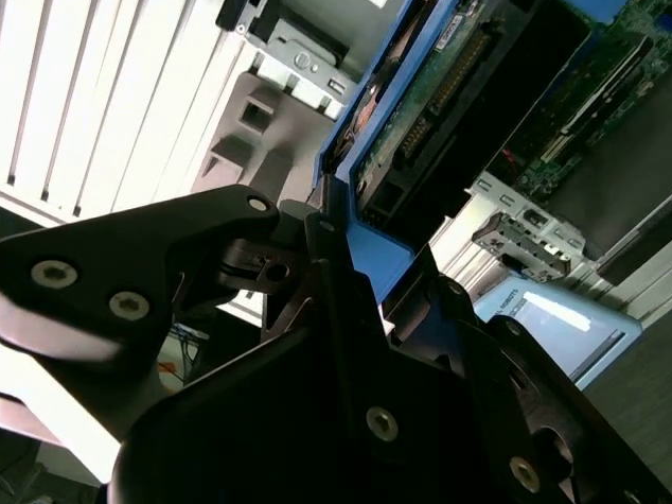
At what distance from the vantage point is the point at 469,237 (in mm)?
515

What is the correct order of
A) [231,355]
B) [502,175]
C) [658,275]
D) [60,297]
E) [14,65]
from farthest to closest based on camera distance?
[231,355] > [658,275] > [14,65] > [502,175] > [60,297]

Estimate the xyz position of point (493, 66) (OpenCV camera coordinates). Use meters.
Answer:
(0.041, -0.048, 0.109)

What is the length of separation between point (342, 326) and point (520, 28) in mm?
86

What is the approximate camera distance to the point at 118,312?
0.07 m

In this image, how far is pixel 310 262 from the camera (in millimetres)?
101

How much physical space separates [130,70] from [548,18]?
44.1 centimetres

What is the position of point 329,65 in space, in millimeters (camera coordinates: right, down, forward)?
(-4, -118, 264)

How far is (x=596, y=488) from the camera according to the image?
0.09 meters

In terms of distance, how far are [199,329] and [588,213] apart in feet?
4.16

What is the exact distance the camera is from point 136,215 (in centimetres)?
8.5

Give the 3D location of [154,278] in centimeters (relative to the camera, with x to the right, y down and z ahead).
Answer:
(-3.2, 0.5, 7.5)

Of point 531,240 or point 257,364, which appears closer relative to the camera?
point 257,364

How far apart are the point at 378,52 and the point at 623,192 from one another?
0.27 m

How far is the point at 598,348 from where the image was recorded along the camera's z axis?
0.56 meters

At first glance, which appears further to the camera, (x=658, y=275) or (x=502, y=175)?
(x=658, y=275)

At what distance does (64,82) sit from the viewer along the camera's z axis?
0.44 m

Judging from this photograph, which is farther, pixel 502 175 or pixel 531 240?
pixel 531 240

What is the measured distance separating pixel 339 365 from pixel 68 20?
0.49 metres

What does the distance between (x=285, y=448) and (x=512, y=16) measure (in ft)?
0.36

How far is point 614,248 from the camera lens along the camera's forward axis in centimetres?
33.0

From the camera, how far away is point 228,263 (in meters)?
0.10

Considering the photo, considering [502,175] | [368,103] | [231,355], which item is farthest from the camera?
[231,355]
